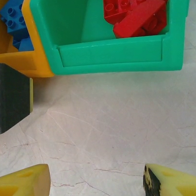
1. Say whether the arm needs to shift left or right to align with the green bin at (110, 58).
Right.
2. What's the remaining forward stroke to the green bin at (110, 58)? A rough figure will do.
0.10 m.
